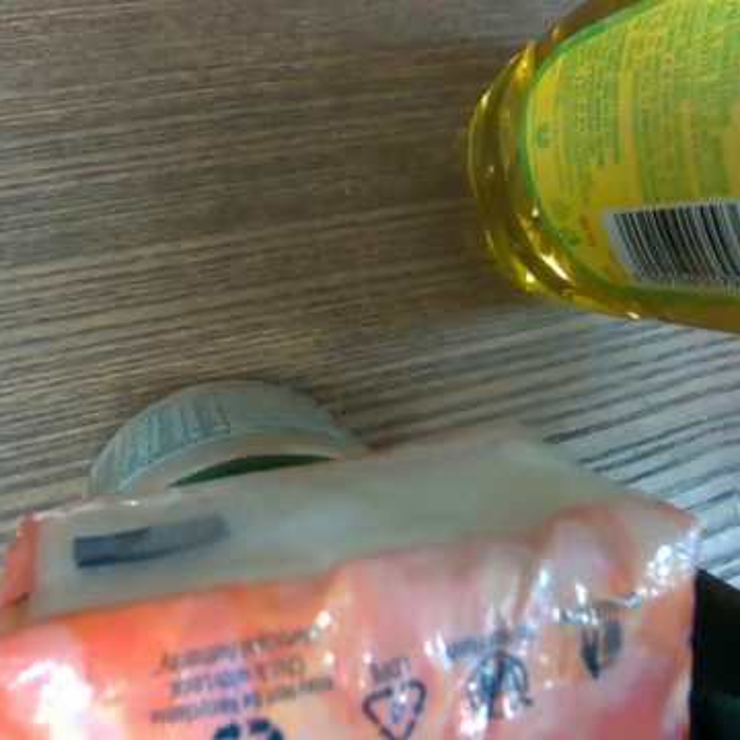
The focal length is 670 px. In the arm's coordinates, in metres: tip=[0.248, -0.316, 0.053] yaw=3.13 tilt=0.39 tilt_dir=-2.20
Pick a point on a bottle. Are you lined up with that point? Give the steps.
Bottle: pixel (720, 140)
Where the gripper would land: (247, 475)
Offset right in the picture ≈ 0.055 m
Offset up in the picture ≈ 0.066 m
Picture right, in the arm's axes = (cos(yaw), sin(yaw)) = (cos(3.13), sin(3.13)) = (-1.000, 0.012)
Picture up, in the arm's axes = (-sin(yaw), cos(yaw)) = (-0.012, -1.000)
Move = offset right · picture right + offset up · picture up = 0.055 · (-1.000, 0.012) + 0.066 · (-0.012, -1.000) = (-0.056, -0.065) m
Target = tip + move = (0.248, -0.316) + (-0.056, -0.065) = (0.192, -0.381) m
Length of the move = √((-0.056)² + (-0.065)²) = 0.086 m
Lined up (within 0.02 m)? 0.086 ≥ 0.02, so no
